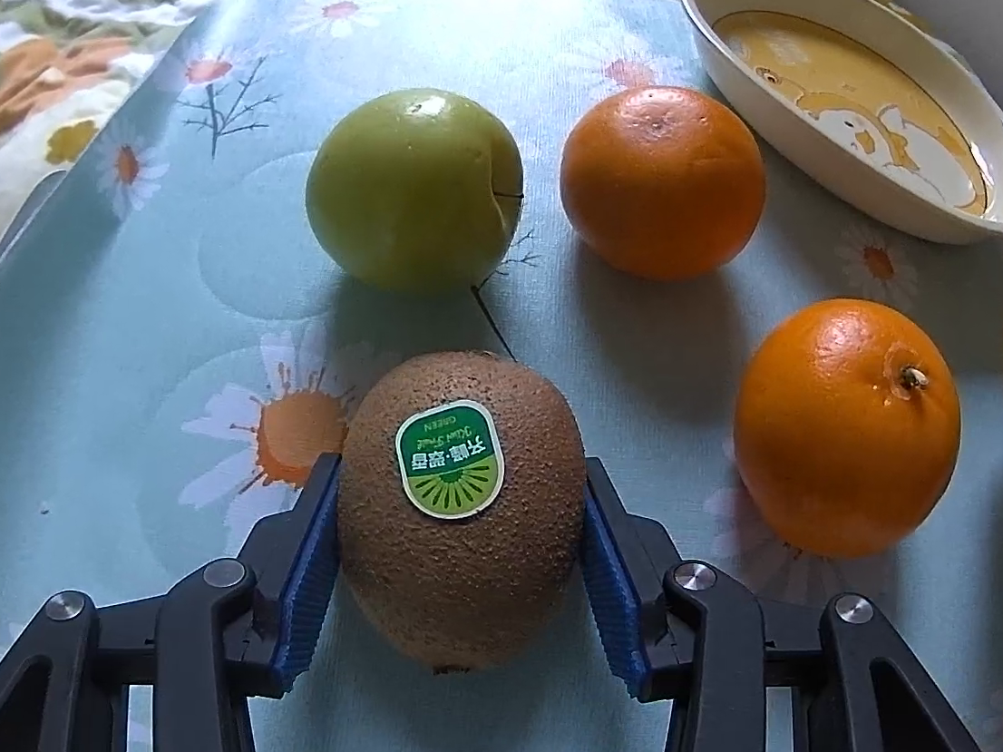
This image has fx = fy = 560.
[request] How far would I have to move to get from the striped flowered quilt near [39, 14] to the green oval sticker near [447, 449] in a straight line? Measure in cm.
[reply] 97.4 cm
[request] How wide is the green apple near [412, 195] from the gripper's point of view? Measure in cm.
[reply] 5.1 cm
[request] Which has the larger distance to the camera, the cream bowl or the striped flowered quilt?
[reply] The striped flowered quilt
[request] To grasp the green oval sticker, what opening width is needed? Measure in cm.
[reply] 1.7 cm
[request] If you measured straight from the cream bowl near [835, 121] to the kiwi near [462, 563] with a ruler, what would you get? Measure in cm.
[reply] 23.3 cm
